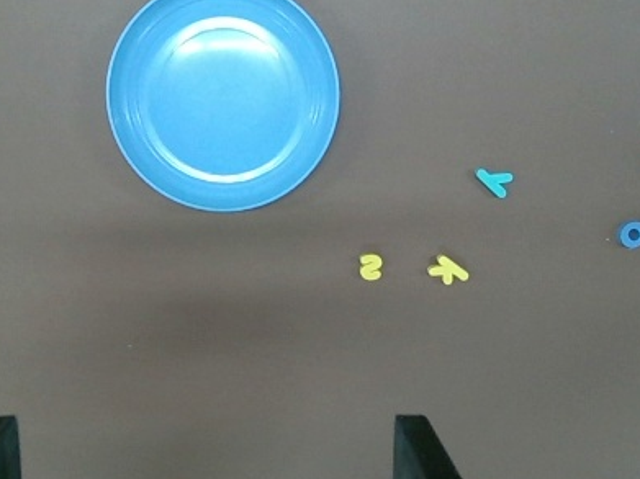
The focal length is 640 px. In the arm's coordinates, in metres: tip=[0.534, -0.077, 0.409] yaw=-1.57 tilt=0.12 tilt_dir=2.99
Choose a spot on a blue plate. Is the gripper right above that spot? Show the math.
Blue plate: pixel (223, 77)
Where the gripper would land: (245, 166)
Offset right in the picture: about -0.018 m
Offset up in the picture: about 0.078 m
Picture right, in the arm's axes = (cos(yaw), sin(yaw)) = (cos(-1.57), sin(-1.57)) = (0.001, -1.000)
Picture up, in the arm's axes = (-sin(yaw), cos(yaw)) = (1.000, 0.001)
Move = offset right * picture right + offset up * picture up = -0.018 * (0.001, -1.000) + 0.078 * (1.000, 0.001) = (0.078, 0.018) m
Target = tip + move = (0.534, -0.077) + (0.078, 0.018) = (0.612, -0.059) m
Distance to move = sqrt(0.078^2 + 0.018^2) = 0.080 m
Lined up (within 0.02 m)? 0.080 >= 0.02, so no
